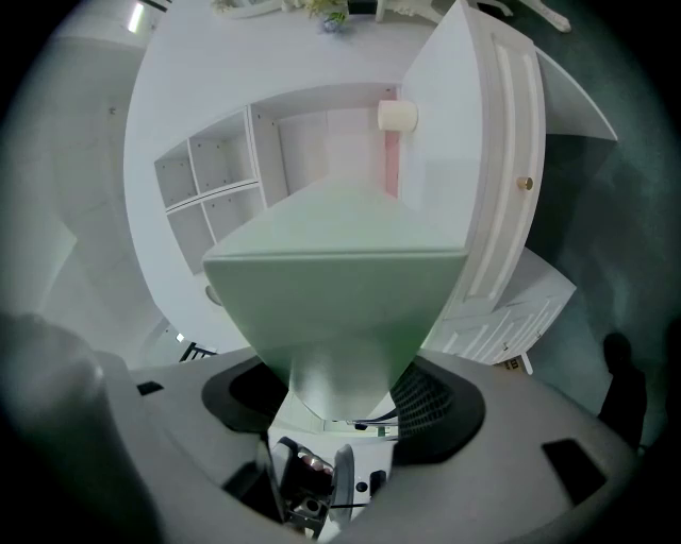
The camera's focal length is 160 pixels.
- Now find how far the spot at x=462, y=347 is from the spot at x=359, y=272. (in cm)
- 57.6 cm
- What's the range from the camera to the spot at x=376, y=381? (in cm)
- 6.7 cm
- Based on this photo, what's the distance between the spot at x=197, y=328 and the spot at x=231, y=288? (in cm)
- 256.6 cm
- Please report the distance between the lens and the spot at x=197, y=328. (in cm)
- 162.7 cm
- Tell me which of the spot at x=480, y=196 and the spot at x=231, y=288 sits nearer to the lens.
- The spot at x=231, y=288
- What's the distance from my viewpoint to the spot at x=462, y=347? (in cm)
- 40.2 cm
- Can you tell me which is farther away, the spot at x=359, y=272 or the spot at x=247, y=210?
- The spot at x=247, y=210
